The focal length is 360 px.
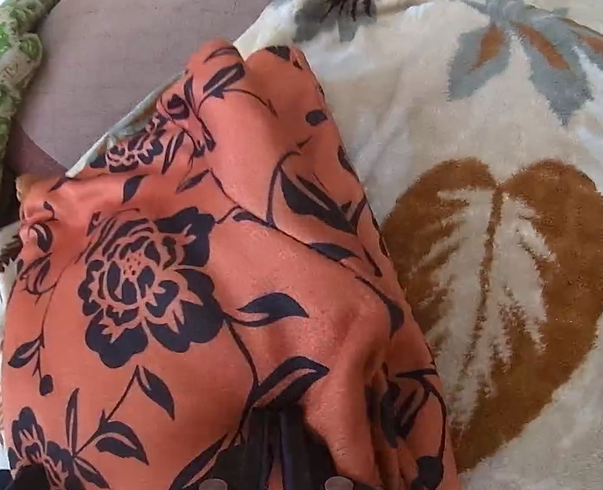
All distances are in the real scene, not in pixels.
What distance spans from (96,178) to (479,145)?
0.224 m

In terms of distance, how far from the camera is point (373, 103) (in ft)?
0.649

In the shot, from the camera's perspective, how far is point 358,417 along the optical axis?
8.8 centimetres

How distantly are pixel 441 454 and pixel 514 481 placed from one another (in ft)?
0.108

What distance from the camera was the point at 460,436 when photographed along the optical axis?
0.102 meters

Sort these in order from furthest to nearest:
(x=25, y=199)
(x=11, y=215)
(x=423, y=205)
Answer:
(x=11, y=215), (x=25, y=199), (x=423, y=205)

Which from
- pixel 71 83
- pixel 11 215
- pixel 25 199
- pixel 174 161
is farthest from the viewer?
pixel 11 215

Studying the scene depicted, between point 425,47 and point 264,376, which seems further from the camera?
point 425,47

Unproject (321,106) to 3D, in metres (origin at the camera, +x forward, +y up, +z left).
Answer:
(0.181, 0.075, -0.012)

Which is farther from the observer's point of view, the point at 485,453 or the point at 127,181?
the point at 127,181

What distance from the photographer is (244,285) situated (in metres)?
0.117

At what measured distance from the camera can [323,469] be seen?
7.7cm

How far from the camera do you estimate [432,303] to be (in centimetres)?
13.3

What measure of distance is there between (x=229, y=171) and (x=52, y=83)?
1.231ft

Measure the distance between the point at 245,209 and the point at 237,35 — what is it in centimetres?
31.3

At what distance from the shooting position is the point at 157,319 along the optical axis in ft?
0.401

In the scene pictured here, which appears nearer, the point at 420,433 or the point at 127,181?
the point at 420,433

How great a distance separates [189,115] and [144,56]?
25.1 cm

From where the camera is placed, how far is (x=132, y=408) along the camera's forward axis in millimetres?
111

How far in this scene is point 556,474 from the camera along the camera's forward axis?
0.253ft

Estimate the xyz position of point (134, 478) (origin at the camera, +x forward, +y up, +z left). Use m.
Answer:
(0.101, -0.084, 0.062)

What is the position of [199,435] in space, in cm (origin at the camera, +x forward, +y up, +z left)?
(10.3, -6.2, 3.4)

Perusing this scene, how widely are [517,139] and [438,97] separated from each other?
50 millimetres
